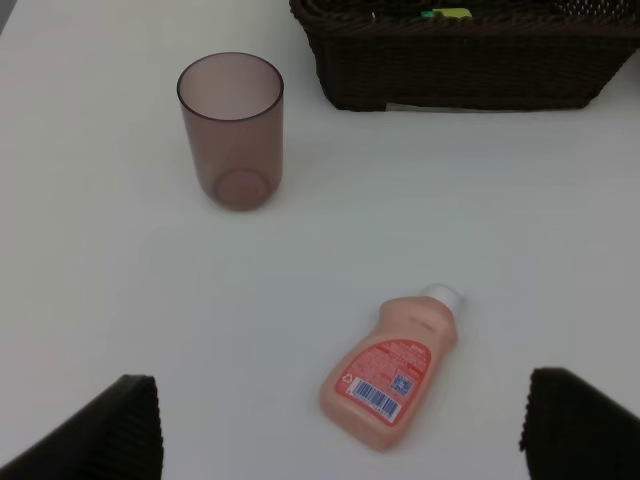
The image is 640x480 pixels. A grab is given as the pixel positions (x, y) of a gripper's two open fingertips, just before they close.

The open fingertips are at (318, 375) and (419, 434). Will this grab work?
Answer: Yes

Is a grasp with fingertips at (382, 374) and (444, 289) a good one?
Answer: No

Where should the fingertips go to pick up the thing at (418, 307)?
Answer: [[353, 330], [449, 390]]

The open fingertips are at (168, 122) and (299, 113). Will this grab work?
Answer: Yes

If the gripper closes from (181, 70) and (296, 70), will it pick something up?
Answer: No

